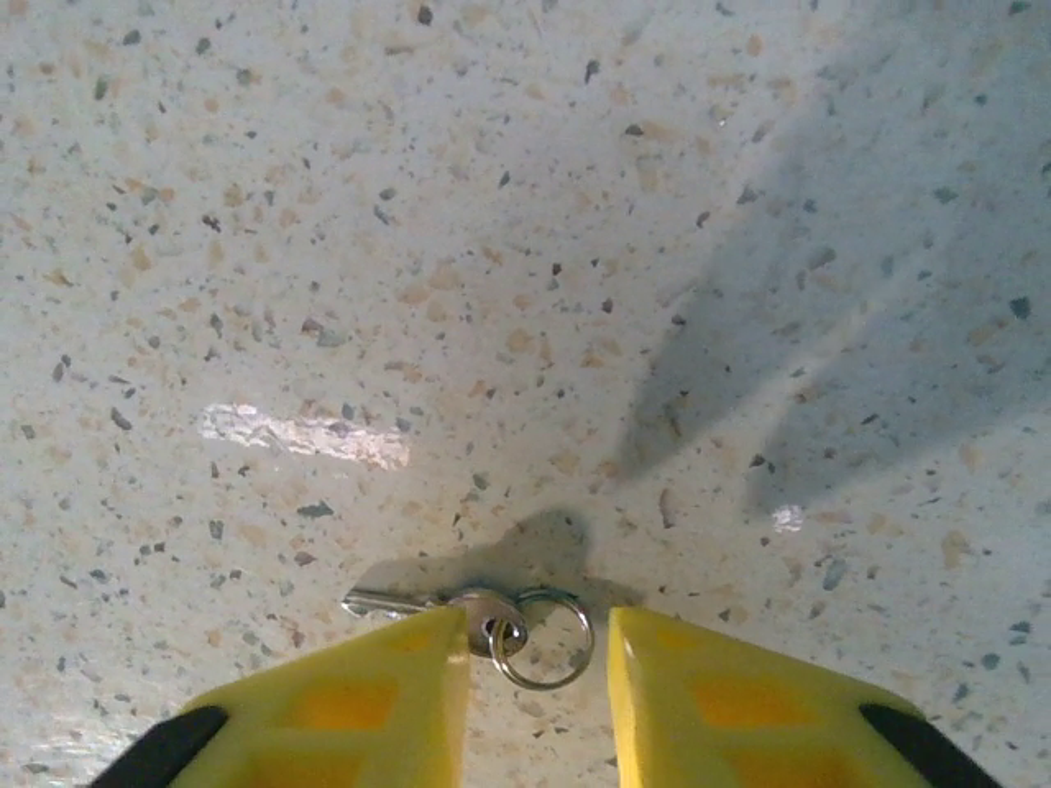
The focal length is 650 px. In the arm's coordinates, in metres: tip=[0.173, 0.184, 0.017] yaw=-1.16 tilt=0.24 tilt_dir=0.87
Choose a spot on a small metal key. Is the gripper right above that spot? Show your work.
Small metal key: at (486, 606)
Going straight down, the gripper lands at: (543, 606)
Offset right in the image ≈ -0.009 m
Offset up in the image ≈ 0.000 m
Image right, in the arm's axes = (cos(yaw), sin(yaw)) = (cos(-1.16), sin(-1.16)) = (0.399, -0.917)
Image up, in the arm's axes = (-sin(yaw), cos(yaw)) = (0.917, 0.399)
Move = offset right × image right + offset up × image up = -0.009 × (0.399, -0.917) + 0.000 × (0.917, 0.399) = (-0.004, 0.008) m
Target = tip + move = (0.173, 0.184) + (-0.004, 0.008) = (0.169, 0.192) m
Distance to move = √((-0.004)² + 0.008²) = 0.009 m
Lined up (within 0.02 m)? 0.009 < 0.02, so yes
